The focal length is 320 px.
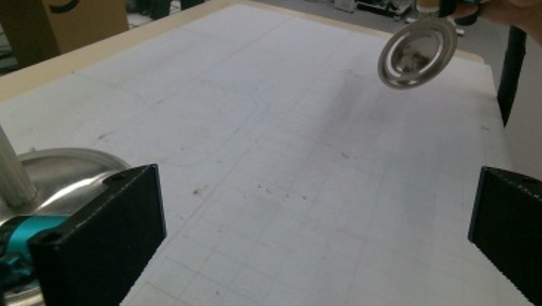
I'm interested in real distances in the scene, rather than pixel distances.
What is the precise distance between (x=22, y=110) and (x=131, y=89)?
0.104 m

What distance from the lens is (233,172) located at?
11.24 inches

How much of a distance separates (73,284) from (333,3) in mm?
3390

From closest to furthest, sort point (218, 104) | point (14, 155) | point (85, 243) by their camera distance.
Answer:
point (85, 243) → point (14, 155) → point (218, 104)

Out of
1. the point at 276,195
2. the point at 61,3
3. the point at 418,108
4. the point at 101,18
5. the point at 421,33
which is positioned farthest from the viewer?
the point at 101,18

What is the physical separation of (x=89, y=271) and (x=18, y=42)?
1.980 metres

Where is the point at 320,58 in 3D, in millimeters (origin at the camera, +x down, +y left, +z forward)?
(-147, -78, 498)

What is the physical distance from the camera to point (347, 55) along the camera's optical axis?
516 millimetres

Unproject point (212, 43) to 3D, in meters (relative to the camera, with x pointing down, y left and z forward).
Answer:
(-0.169, 0.090, 0.504)

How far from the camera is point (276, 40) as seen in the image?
1.770ft

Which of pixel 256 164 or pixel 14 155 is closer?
pixel 14 155

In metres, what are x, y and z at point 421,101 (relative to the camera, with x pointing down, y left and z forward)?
(-0.069, -0.201, 0.421)

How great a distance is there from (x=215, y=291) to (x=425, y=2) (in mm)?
276

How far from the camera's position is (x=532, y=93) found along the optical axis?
1960mm

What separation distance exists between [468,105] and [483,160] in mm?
124

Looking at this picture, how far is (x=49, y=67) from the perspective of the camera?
406mm

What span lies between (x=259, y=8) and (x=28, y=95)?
519mm

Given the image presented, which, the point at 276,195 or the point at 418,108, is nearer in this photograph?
the point at 276,195

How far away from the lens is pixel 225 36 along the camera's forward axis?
0.534 m

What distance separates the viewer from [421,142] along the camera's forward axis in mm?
346

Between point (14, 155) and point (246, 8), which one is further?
point (246, 8)

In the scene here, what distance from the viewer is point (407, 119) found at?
0.382m

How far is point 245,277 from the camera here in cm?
21.0
